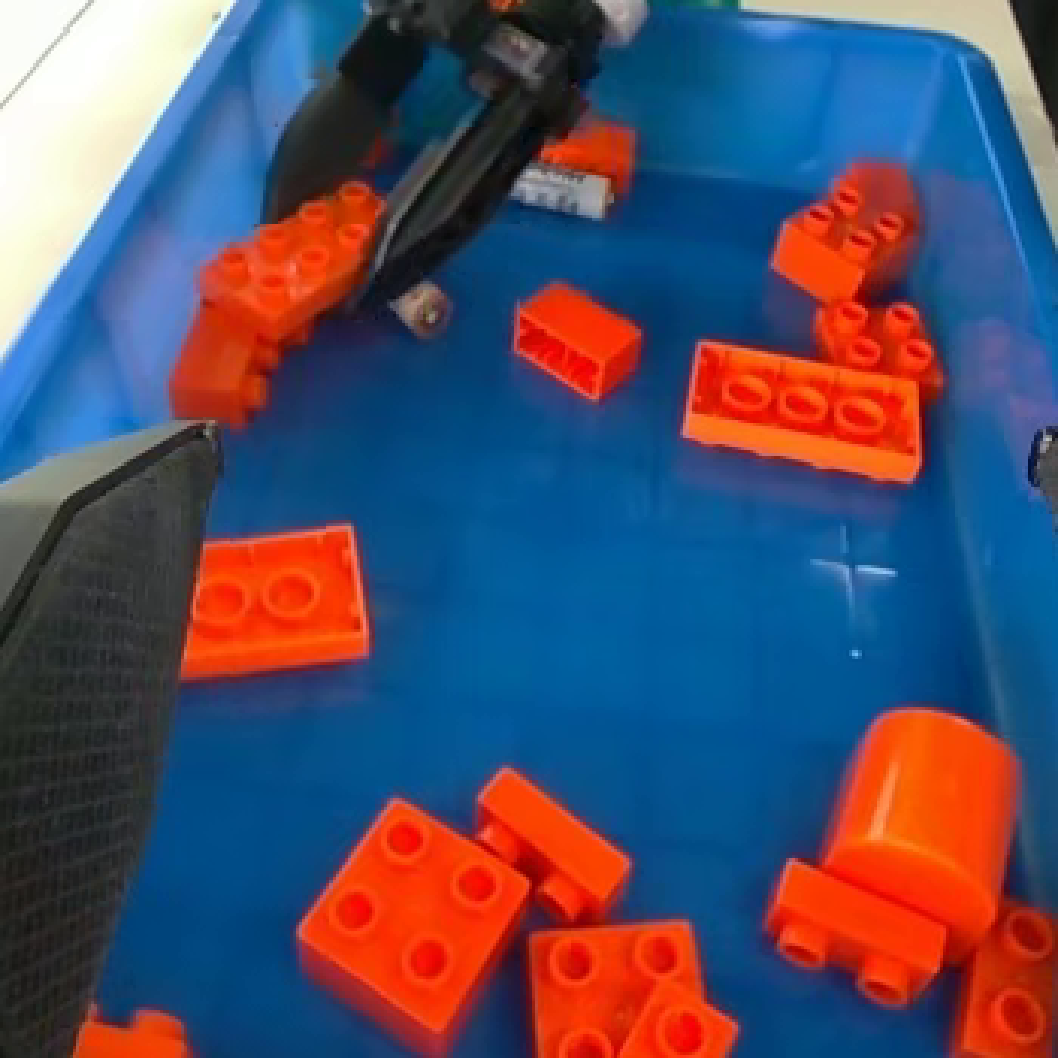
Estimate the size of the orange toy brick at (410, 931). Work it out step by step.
Real span ≈ 3.3 cm
Endpoints: (360, 1008), (470, 842)
Span in the image = sqrt((470 - 360)^2 + (1008 - 842)^2) = 199 px
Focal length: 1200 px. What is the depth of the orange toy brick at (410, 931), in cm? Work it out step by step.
Depth = focal length * real span / span in the image = 1200 * 3.3 / 199 = 19.9 cm
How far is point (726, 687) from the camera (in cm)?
26.4
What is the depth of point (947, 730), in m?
0.224
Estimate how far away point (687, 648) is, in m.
0.270
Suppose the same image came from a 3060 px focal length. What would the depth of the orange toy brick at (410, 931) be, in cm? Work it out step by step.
Depth = focal length * real span / span in the image = 3060 * 3.3 / 199 = 50.7 cm
